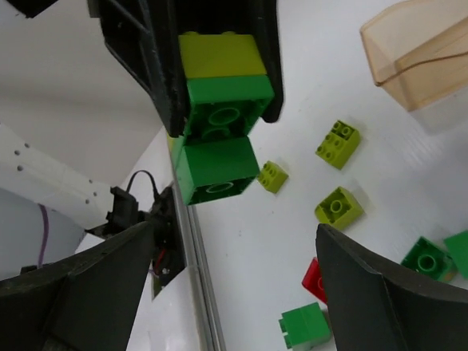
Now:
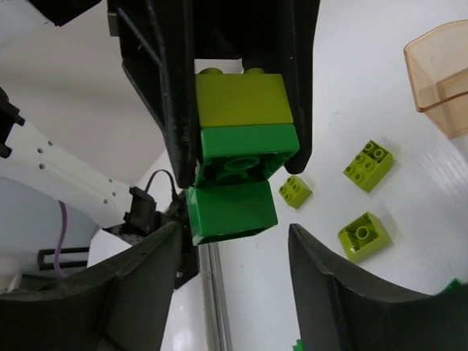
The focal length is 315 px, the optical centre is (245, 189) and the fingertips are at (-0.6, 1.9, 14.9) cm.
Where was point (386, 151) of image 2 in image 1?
[353, 128]
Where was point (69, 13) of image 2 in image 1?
[41, 5]
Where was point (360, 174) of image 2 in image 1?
[331, 152]
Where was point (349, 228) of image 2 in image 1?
[324, 204]
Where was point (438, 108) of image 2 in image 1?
[395, 82]
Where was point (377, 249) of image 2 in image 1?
[351, 220]
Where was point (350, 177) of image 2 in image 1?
[321, 156]
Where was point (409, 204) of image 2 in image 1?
[377, 176]
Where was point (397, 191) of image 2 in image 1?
[366, 165]
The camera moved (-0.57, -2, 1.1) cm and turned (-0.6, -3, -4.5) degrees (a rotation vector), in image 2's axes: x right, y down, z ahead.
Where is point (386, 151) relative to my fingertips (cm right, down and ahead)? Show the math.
Same point in image 1: (353, 128)
Lens distortion: small
With the camera's turn undone = (353, 128) rotated by (0.6, 3, 4.5) degrees = (377, 133)
Shift in y = 133 - 151 = -18 px
Pixels from centre = 133 - 189 = -56 px
Depth = (focal length × move down - pixels from centre × move ahead) / shift = (315 × (-2) - (-56) × 1.1) / (-18) = (-630 - (-61.6)) / (-18) = -568.4 / (-18) = 31.6 cm
Right of the camera ≈ 14.3 cm
Down from the camera ≈ -3.9 cm
Offset = (right, down, depth) - fingertips = (14.3, -3.9, 31.6) - (-0.6, 1.9, 14.9) = (14.9, -5.8, 16.7) cm
Would closing now pinch that exact spot? no
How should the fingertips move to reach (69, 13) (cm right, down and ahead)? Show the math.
Same point in image 1: (41, 5)
Lens distortion: small
With the camera's turn undone = (41, 5) rotated by (0.6, 3, 4.5) degrees = (77, -8)
Shift in y = -8 - 13 = -21 px
Pixels from centre = -8 - 189 = -197 px
Depth = (focal length × move down - pixels from centre × move ahead) / shift = (315 × (-2) - (-197) × 1.1) / (-21) = (-630 - (-216.7)) / (-21) = -413.3 / (-21) = 19.7 cm
Right of the camera ≈ -11.2 cm
Down from the camera ≈ -11.2 cm
Offset = (right, down, depth) - fingertips = (-11.2, -11.2, 19.7) - (-0.6, 1.9, 14.9) = (-10.6, -13.1, 4.8) cm
Would closing now pinch that exact spot? no
